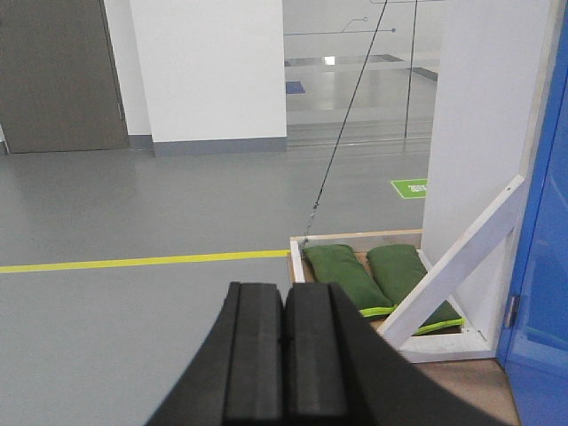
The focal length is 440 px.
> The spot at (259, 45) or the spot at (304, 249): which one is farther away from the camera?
The more distant is the spot at (259, 45).
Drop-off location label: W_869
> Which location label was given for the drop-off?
W_869
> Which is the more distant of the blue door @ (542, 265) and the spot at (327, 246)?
The spot at (327, 246), it's more distant.
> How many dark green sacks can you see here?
There are two dark green sacks.
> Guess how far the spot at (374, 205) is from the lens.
The depth is 7.6 feet.
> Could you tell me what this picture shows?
It shows a grey-floored indoor space with a yellow line across it, white walls, a blue panel on the right, a low frame holding green bags, and a dark gripper at the bottom.
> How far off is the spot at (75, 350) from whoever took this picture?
Around 4.6 feet.
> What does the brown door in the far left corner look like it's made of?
It looks like it's made of wood.
